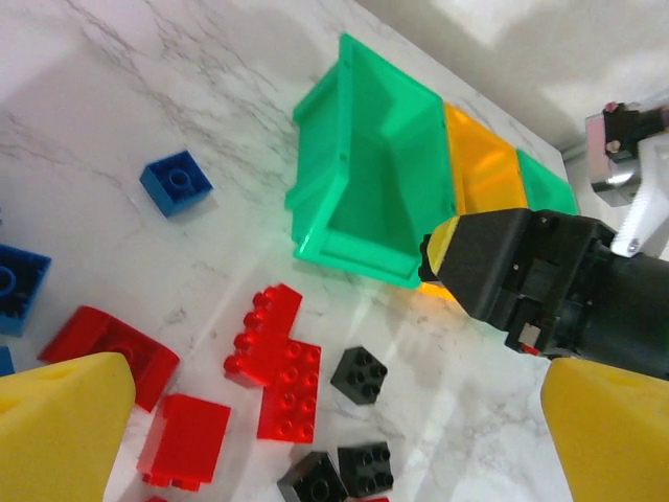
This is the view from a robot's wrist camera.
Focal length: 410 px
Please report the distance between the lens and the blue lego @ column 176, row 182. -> 27 centimeters
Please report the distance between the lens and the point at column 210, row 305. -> 27 centimeters
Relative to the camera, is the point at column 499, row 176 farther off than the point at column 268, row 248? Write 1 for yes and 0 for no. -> 1
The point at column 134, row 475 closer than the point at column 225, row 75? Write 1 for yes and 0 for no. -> 1
